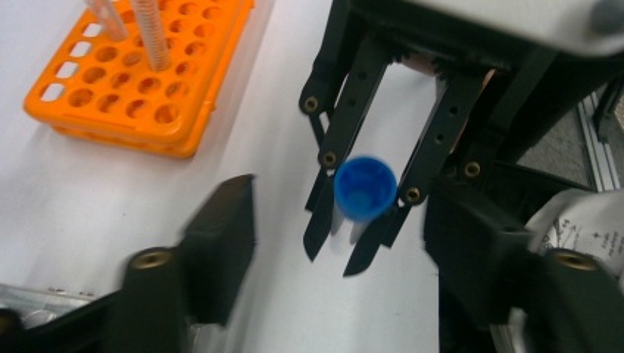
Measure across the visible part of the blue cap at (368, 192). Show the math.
Physical size ≈ 1.9 cm
Edge pixels: (346, 162), (382, 212)
Size in the image = √((382 - 346)² + (212 - 162)²) = 62 px
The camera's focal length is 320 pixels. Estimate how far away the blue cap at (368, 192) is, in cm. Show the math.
Distance = focal length × physical size / size in the image = 320 × 1.9 / 62 = 9.8 cm
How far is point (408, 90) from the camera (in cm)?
32.6
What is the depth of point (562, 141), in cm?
111.3
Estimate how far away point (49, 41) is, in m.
0.319
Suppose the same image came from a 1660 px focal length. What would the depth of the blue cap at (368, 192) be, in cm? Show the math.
Distance = focal length × physical size / size in the image = 1660 × 1.9 / 62 = 50.9 cm
